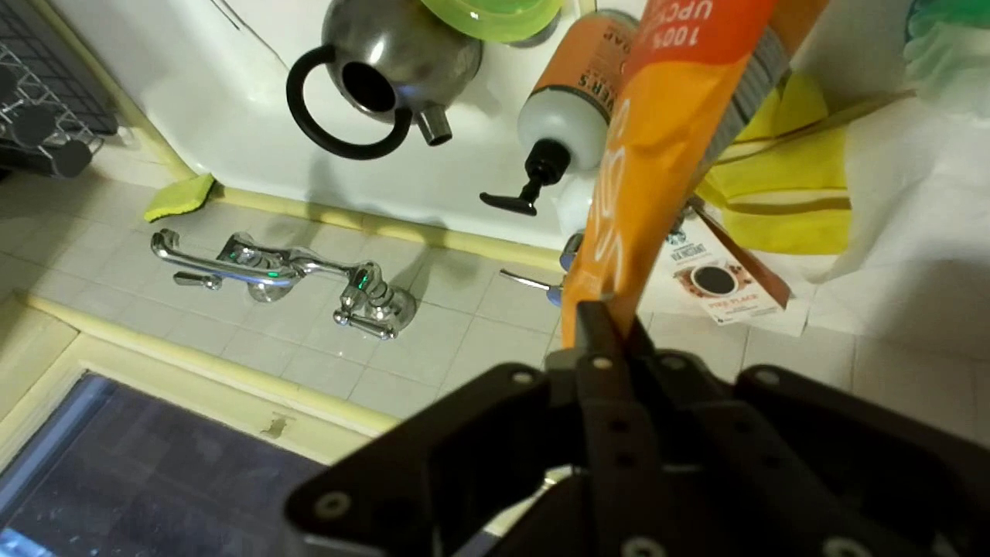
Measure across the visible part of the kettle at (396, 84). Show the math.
Actual span ≈ 17.0 cm
Opposite edges: (310, 50), (448, 105)
Span in the image = √((448 - 310)² + (105 - 50)²) = 149 px
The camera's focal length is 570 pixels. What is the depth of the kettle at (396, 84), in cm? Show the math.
Depth = focal length · actual span / span in the image = 570 · 17.0 / 149 = 65.0 cm
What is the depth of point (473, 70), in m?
0.72
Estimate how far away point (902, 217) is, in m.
0.47
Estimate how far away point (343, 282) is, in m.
0.82
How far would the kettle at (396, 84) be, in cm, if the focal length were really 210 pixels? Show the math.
Depth = focal length · actual span / span in the image = 210 · 17.0 / 149 = 24.0 cm
